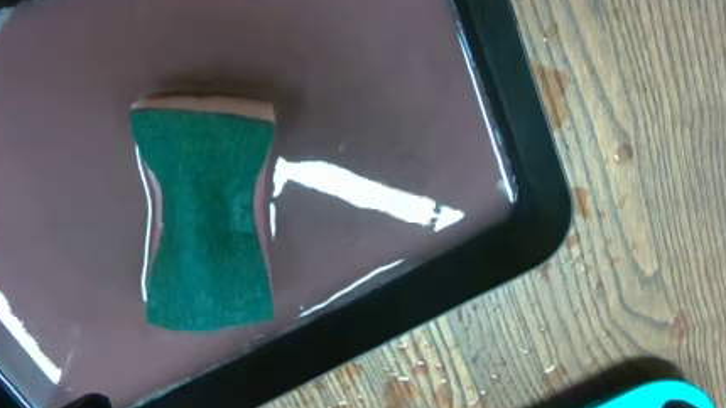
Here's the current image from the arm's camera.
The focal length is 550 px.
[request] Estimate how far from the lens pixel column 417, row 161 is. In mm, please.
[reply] about 250 millimeters
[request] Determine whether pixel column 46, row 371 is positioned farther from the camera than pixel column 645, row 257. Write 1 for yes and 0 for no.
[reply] 0
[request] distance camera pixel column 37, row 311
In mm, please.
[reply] about 241 millimeters
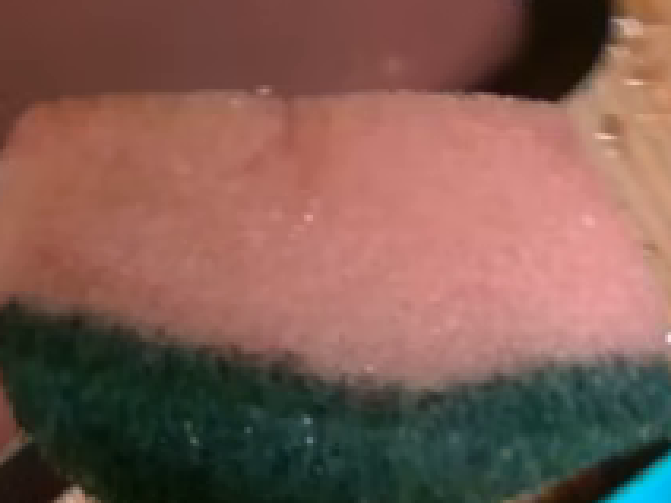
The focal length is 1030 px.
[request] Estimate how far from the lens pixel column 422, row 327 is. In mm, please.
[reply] about 81 millimeters
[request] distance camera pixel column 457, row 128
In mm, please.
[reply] about 86 millimeters
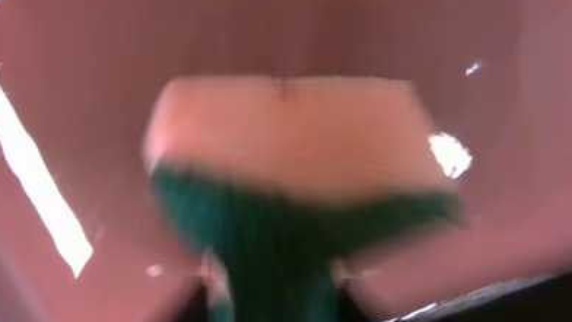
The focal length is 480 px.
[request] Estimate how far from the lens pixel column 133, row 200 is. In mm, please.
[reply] about 155 millimeters
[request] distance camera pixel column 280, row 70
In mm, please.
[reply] about 140 millimeters
